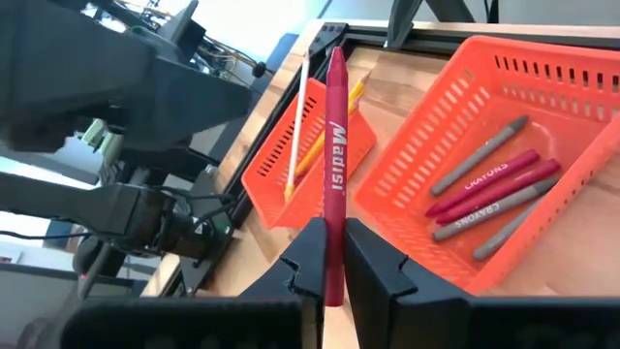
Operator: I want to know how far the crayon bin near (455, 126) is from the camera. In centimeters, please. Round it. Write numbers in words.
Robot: Twenty-five centimetres.
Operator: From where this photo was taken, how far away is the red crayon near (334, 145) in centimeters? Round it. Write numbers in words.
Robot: Eleven centimetres.
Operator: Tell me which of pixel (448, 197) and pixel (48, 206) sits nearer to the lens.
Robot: Pixel (448, 197).
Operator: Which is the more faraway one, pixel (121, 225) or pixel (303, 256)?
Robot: Pixel (121, 225).
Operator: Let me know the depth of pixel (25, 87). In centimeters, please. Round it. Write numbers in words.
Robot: Nine centimetres.
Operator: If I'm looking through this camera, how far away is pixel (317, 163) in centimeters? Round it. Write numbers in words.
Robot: Thirty centimetres.
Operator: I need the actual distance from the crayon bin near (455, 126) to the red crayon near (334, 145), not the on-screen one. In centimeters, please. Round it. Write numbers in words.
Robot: Nineteen centimetres.
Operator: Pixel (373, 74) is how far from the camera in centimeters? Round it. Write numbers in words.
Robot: Thirty-eight centimetres.
